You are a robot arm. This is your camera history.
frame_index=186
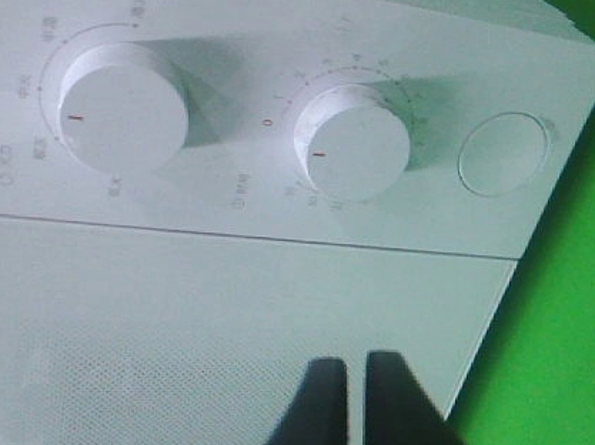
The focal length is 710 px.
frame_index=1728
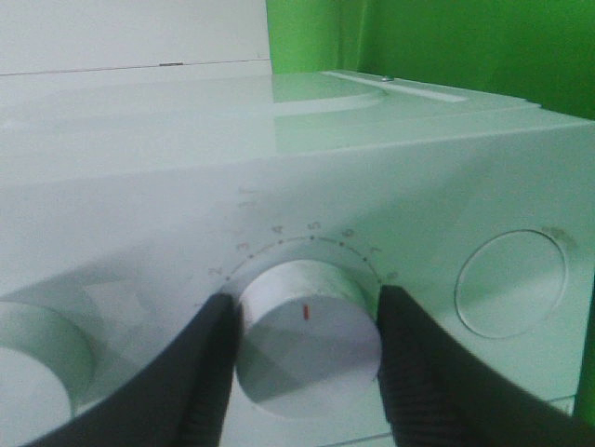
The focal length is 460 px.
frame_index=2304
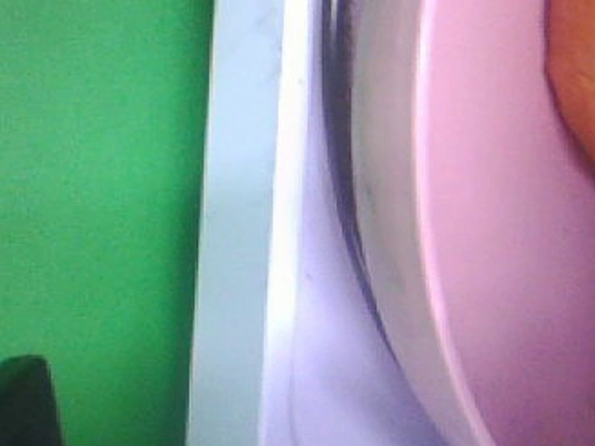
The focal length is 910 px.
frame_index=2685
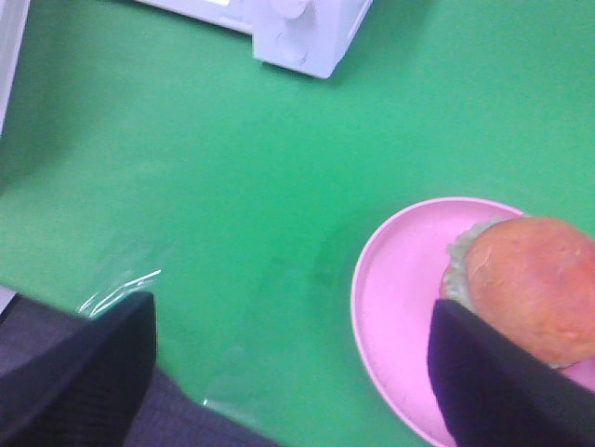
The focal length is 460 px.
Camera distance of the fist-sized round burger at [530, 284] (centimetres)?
Approximately 30.6 cm

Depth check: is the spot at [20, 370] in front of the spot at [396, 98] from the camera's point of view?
Yep

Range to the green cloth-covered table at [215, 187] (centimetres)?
Approximately 45.2 cm

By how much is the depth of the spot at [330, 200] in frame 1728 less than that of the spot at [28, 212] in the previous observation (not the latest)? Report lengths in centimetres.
9.4 cm

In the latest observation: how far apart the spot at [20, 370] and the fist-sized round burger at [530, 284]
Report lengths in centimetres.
Approximately 30.4 cm

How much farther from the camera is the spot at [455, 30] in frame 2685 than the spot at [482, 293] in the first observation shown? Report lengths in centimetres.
27.5 cm

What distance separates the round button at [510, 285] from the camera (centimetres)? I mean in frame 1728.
Approximately 13.0 cm

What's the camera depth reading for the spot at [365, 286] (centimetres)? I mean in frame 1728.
Approximately 12.1 cm

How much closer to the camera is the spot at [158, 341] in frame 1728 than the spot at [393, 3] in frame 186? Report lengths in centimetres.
10.3 cm

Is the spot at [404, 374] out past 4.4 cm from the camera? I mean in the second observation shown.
Yep

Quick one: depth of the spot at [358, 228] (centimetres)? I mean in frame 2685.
Approximately 42.8 cm

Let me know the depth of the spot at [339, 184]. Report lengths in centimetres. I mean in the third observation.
Approximately 21.4 cm

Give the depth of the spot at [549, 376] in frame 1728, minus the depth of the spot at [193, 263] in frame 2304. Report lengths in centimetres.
-9.1 cm

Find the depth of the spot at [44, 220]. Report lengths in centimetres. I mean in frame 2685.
Approximately 43.3 cm

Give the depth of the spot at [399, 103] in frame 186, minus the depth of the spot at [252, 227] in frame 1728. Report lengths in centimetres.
12.8 cm

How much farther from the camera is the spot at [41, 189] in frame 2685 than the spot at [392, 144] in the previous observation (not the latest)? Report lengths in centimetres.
27.8 cm

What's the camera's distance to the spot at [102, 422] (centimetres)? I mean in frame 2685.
Approximately 8.8 cm

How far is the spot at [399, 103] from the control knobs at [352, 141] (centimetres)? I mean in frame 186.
Approximately 2.6 cm

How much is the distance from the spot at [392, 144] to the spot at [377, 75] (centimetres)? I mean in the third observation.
Approximately 1.5 cm

